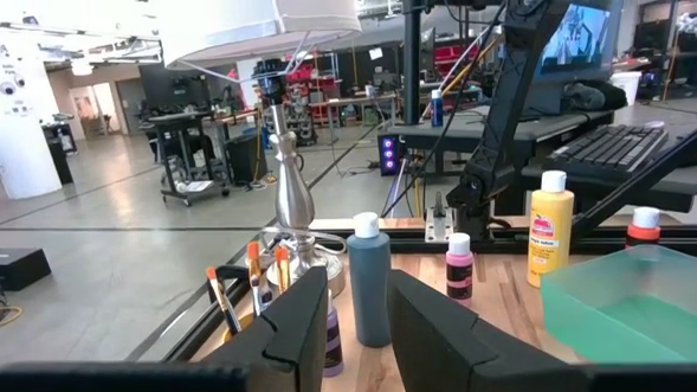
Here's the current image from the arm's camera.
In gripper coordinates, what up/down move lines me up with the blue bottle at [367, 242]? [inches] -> Down 4.6 inches.
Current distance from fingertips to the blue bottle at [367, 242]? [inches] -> 12.6 inches.
